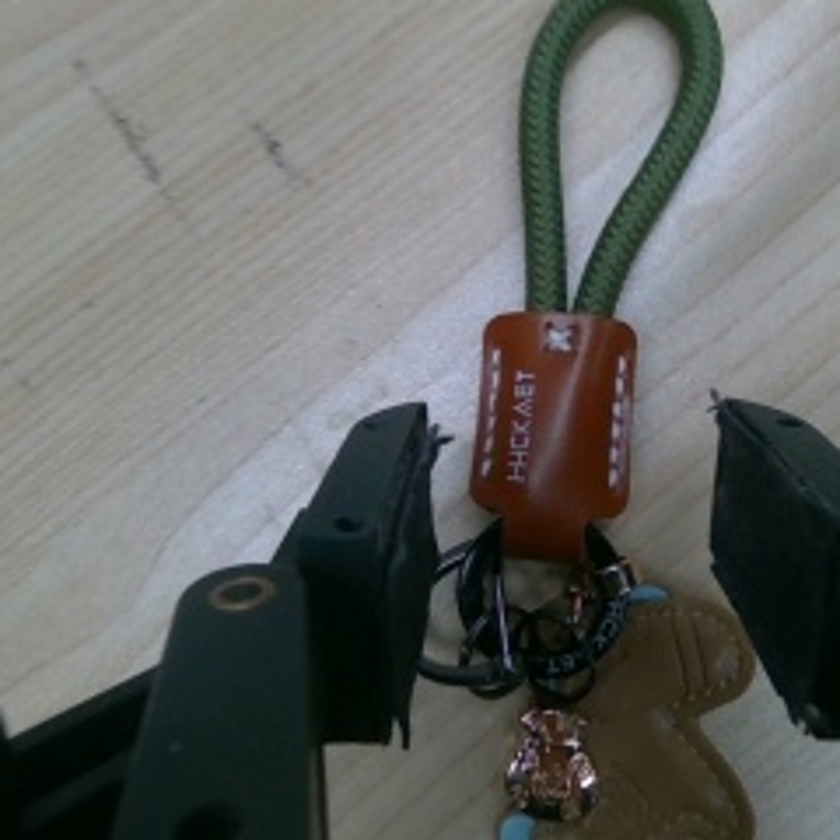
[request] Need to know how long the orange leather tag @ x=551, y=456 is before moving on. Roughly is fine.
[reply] around 4cm
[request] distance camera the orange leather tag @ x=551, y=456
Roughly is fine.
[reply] Roughly 12cm from the viewpoint.
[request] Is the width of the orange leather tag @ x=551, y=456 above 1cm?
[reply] yes
